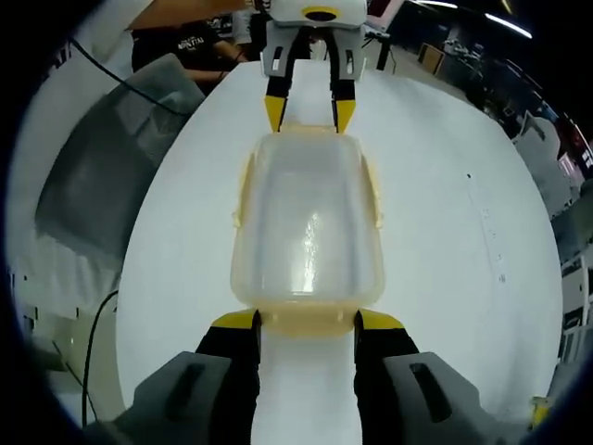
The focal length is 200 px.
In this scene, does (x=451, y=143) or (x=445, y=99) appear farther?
(x=445, y=99)

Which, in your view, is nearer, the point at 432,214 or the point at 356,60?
the point at 356,60

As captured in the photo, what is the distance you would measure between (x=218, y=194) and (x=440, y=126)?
507mm

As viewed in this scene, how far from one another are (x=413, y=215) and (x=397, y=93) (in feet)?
1.348

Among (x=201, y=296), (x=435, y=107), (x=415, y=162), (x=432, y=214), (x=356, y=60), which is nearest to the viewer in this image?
(x=356, y=60)

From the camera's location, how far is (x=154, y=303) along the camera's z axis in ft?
0.569

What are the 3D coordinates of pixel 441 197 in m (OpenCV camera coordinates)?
(0.218, -0.045, 0.253)

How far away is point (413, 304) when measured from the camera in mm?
186

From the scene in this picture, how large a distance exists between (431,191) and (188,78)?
576mm

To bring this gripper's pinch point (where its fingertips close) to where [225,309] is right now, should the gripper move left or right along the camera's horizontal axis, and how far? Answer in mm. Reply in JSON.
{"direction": "left", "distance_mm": 93}

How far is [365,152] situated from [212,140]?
0.257 metres

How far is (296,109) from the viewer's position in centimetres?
32.9

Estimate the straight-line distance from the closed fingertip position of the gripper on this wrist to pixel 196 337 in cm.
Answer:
14.8

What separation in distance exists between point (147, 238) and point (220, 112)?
28.3 cm

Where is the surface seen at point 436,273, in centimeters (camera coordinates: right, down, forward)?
(16.8, 6.0, 20.2)

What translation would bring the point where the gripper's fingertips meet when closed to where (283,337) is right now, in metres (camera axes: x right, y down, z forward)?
(-0.031, 0.057, 0.045)

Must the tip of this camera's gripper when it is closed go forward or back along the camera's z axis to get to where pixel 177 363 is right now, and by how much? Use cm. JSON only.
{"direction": "back", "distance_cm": 8.0}

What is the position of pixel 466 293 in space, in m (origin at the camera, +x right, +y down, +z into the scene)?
(0.223, 0.093, 0.187)

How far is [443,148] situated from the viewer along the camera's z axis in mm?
310

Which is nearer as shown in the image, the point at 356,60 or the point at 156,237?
the point at 356,60

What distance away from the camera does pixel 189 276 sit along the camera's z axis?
193mm

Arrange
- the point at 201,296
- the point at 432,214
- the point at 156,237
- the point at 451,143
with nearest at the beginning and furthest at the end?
the point at 201,296 < the point at 156,237 < the point at 432,214 < the point at 451,143

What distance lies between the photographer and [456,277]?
0.648 feet

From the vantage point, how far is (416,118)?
1.154 feet

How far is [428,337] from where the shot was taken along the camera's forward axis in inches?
6.57

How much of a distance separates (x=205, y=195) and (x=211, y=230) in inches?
2.23

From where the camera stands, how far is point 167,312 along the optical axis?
171 mm
